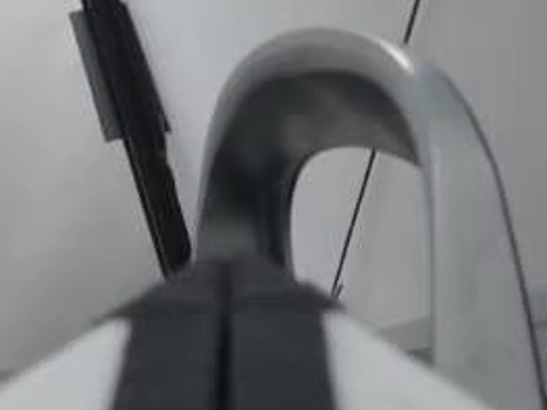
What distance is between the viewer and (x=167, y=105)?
80.1cm

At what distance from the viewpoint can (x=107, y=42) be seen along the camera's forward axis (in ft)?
2.60

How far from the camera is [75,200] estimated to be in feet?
2.78

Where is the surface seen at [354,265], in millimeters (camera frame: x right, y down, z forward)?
(40, 30, 658)

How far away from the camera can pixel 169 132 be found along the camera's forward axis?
2.654 feet

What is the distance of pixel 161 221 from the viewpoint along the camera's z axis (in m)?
0.82

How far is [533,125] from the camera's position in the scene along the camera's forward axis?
0.49m

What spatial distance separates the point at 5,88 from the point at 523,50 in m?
0.43

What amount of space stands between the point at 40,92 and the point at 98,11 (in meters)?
0.07

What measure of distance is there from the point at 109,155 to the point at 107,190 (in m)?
0.02

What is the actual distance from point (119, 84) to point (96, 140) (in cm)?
5.5

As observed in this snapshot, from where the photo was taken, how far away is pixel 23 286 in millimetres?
867

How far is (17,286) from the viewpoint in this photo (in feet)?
2.85

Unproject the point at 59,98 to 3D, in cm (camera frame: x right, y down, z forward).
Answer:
(-13.4, -6.6, 83.1)

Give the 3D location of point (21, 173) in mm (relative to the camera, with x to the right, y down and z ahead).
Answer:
(-161, -20, 845)

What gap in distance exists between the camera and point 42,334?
0.88 metres
